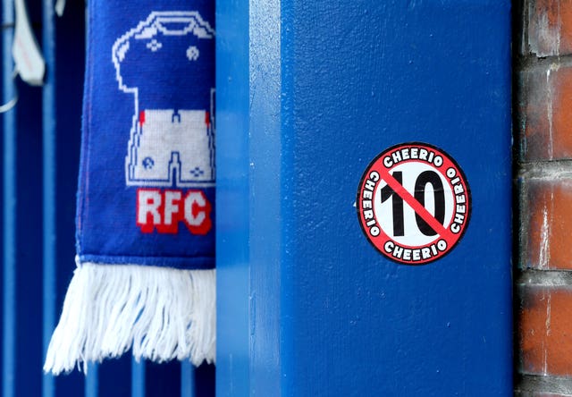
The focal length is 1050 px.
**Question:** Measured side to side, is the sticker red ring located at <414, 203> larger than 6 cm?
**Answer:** Yes

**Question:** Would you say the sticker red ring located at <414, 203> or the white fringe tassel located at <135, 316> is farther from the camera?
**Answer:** white fringe tassel

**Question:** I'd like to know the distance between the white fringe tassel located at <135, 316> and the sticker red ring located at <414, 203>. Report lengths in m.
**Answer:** 0.378

